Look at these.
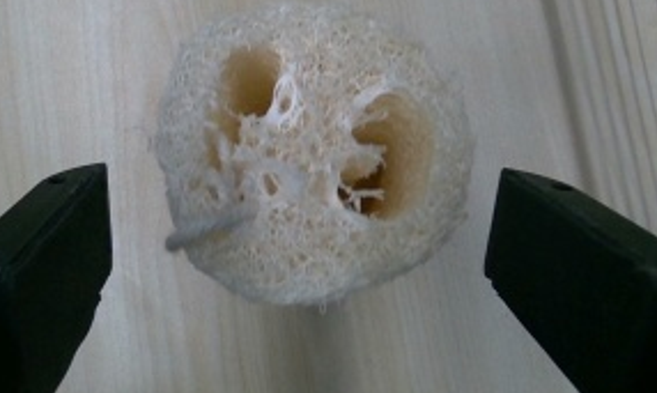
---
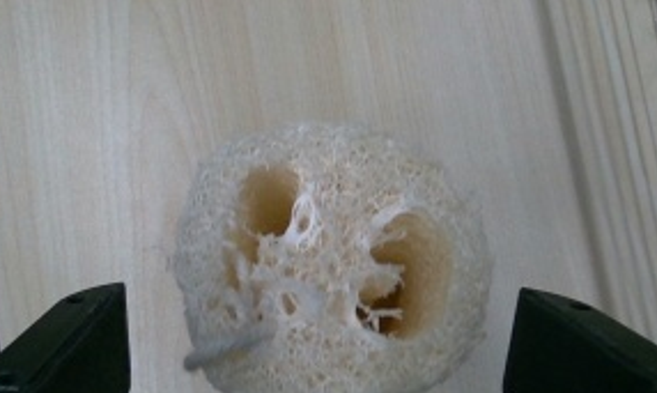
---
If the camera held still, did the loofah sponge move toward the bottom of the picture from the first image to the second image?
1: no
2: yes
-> 2
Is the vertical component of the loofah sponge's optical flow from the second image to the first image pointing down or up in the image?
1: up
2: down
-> 1
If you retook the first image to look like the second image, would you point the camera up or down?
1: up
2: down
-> 1
